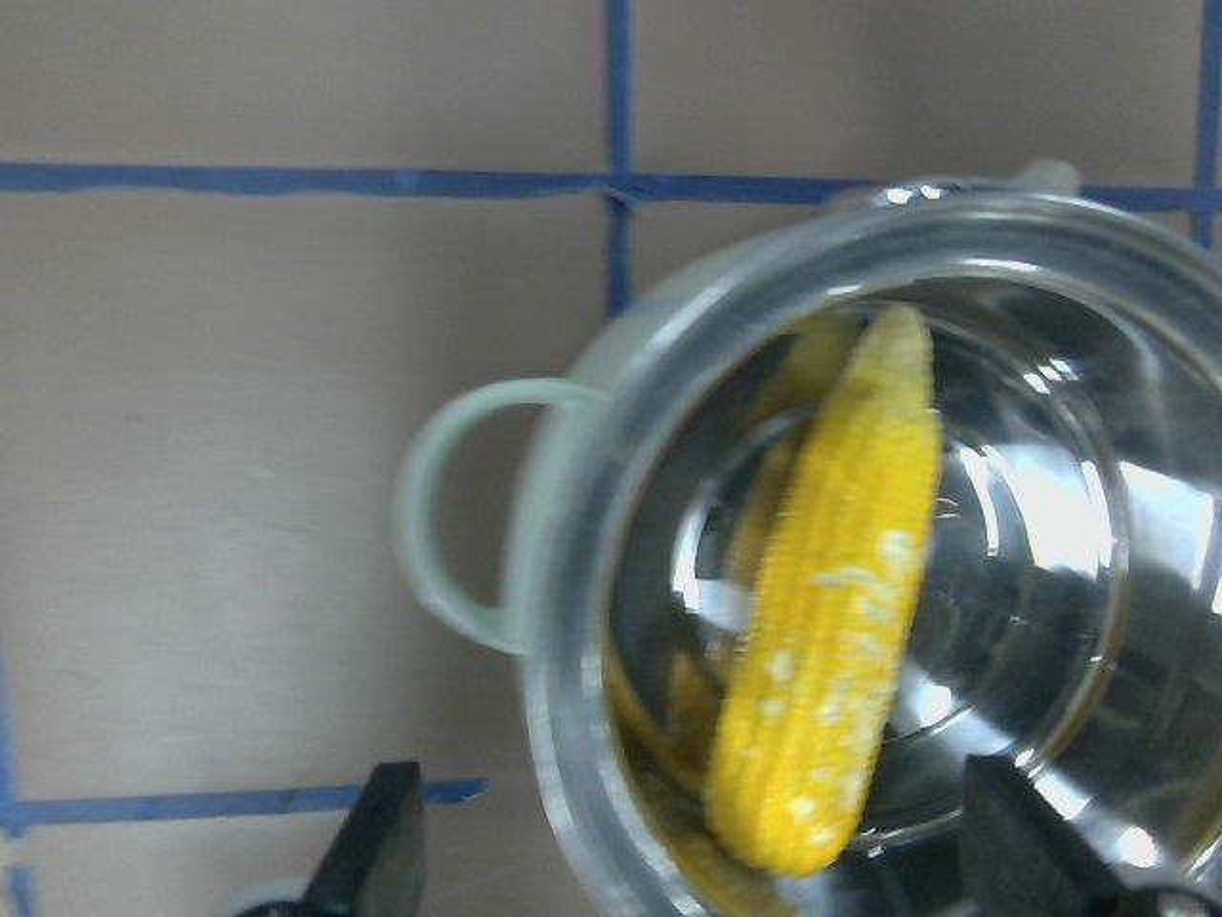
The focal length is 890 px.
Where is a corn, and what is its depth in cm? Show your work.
Position in the image: (837, 581)
Opposite edges: (764, 868), (907, 309)
Apparent size = √((907 - 764)² + (868 - 309)²) = 577 px
Real size ≈ 18.4 cm
Distance from the camera = focal length × real size / apparent size = 890 × 18.4 / 577 = 28.4 cm
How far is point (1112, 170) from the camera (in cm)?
35.8
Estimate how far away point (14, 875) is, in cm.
34.9
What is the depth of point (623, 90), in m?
0.334
